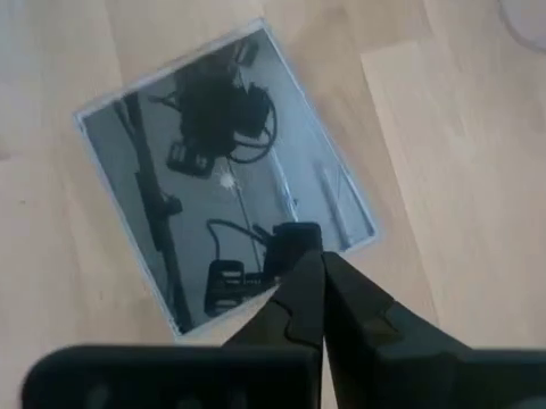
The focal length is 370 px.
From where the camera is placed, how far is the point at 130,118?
21.5 centimetres

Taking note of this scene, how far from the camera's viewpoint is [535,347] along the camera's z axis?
193 mm

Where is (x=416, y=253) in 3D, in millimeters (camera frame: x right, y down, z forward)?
(80, 27, 201)

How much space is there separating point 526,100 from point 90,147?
0.833 ft

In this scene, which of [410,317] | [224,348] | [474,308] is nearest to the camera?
[224,348]

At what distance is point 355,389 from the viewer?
6.7 centimetres

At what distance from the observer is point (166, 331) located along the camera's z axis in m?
0.20

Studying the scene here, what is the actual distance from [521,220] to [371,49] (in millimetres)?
130

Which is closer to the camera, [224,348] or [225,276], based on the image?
[224,348]

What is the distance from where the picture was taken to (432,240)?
0.20m

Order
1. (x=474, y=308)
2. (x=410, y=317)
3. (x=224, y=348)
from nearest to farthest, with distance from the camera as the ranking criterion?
(x=224, y=348)
(x=410, y=317)
(x=474, y=308)

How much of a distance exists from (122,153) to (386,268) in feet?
0.53

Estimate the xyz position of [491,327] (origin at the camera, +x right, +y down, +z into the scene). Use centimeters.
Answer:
(11.9, 6.7, 19.6)

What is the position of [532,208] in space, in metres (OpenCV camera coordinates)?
(0.146, 0.002, 0.202)

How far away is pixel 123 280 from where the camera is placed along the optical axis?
205 mm

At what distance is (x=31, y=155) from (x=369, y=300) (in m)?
0.22

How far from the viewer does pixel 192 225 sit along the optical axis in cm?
20.7

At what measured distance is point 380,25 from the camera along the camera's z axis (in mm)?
215

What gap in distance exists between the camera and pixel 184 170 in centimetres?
21.0

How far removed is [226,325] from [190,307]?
22 millimetres

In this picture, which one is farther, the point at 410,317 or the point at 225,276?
the point at 225,276

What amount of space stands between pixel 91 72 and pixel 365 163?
16.9 centimetres
